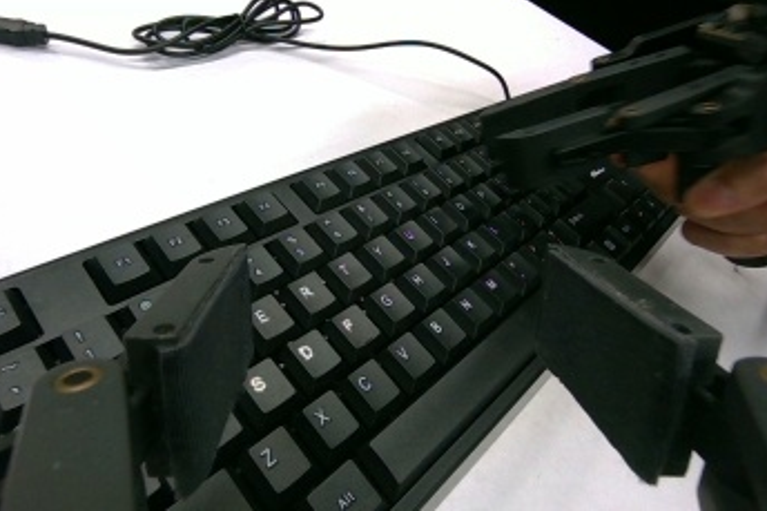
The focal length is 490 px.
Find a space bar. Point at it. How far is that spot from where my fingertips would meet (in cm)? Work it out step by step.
Where the fingertips would meet: pixel (397, 275), depth ≈ 11.4 cm
Space bar: pixel (397, 456), depth ≈ 14.3 cm
Ahead = object depth − fingertip depth = 14.3 − 11.4 = 2.9 cm
Right of the fingertips ≈ 0.3 cm
Down from the fingertips ≈ 5.6 cm
Distance = √(ahead² + right² + down²) = √(2.9² + 0.3² + 5.6²) = 6.3 cm
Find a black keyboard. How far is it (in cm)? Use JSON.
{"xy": [397, 237], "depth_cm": 20.3}
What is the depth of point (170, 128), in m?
0.241
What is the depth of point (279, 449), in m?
0.134
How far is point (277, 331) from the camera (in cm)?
15.7
